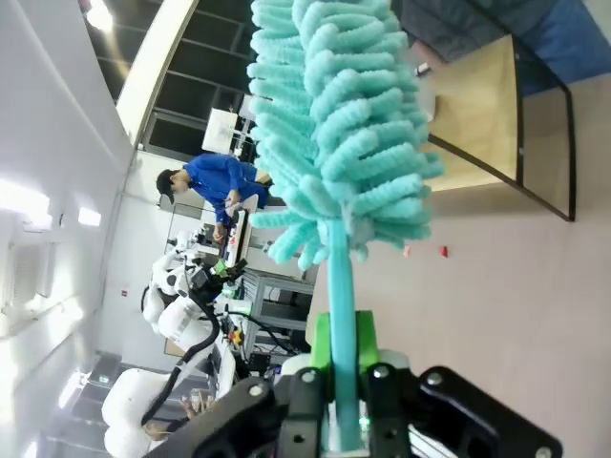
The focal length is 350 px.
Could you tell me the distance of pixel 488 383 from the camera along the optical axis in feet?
1.401

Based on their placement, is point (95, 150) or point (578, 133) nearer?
point (578, 133)

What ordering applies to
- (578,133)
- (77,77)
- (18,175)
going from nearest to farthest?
1. (578,133)
2. (18,175)
3. (77,77)

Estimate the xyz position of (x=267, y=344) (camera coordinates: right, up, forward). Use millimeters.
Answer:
(-207, -736, 2313)

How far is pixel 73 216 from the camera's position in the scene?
3.266 m

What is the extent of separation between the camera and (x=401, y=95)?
123 mm

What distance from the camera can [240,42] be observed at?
5756mm

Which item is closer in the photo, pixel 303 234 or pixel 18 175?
pixel 303 234

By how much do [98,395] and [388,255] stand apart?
15.653ft

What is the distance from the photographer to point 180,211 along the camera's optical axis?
5613 mm

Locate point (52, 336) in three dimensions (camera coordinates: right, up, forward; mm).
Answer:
(-2713, -1089, 3071)

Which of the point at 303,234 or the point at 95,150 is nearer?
the point at 303,234

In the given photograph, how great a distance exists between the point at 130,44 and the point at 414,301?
6.464 meters

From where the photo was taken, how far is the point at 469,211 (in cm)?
54.9

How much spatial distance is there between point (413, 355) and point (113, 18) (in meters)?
6.927

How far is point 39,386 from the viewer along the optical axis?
105.95 inches

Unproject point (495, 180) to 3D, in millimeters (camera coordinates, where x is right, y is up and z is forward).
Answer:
(210, 61, 326)

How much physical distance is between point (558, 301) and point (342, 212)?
0.405m

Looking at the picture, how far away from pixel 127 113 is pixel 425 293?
5.885 meters

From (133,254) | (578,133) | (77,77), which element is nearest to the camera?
(578,133)

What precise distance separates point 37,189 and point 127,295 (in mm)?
3473

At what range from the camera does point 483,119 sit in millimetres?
351

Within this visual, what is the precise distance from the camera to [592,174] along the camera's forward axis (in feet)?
1.086
